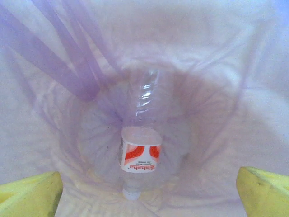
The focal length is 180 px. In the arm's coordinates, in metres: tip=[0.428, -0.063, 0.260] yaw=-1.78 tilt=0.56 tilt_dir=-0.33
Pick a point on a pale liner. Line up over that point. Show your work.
Pale liner: pixel (217, 68)
Where the gripper would land: (140, 148)
Offset right in the picture ≈ 0.083 m
Offset up in the picture ≈ 0.091 m
Picture right, in the arm's axes = (cos(yaw), sin(yaw)) = (cos(-1.78), sin(-1.78)) = (-0.208, -0.978)
Picture up, in the arm's axes = (-sin(yaw), cos(yaw)) = (0.978, -0.208)
Move = offset right × picture right + offset up × picture up = 0.083 × (-0.208, -0.978) + 0.091 × (0.978, -0.208) = (0.072, -0.100) m
Target = tip + move = (0.428, -0.063) + (0.072, -0.100) = (0.500, -0.163) m
Length of the move = √(0.072² + (-0.100)²) = 0.123 m
Lined up already (within 0.02 m)? 0.123 ≥ 0.02, so no
